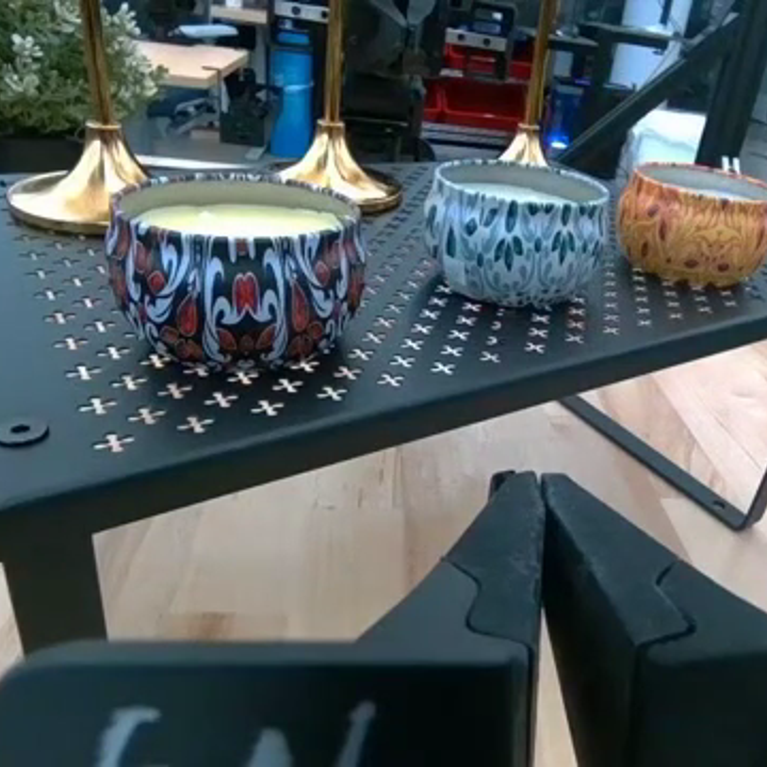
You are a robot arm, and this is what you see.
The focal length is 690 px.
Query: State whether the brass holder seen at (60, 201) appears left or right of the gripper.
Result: left
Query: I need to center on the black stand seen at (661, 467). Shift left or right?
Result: right
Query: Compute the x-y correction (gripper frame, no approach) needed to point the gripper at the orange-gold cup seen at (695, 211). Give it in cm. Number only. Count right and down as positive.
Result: (+6.6, -3.2)
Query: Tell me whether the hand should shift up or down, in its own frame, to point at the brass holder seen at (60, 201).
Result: up
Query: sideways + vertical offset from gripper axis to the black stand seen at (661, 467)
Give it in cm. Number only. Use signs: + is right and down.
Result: (+9.4, +12.3)
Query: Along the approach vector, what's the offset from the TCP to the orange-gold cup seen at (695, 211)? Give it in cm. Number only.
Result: 15.7
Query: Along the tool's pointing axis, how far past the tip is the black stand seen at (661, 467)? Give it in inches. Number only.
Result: 10.4
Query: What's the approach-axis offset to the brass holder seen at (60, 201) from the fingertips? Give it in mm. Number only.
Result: 147
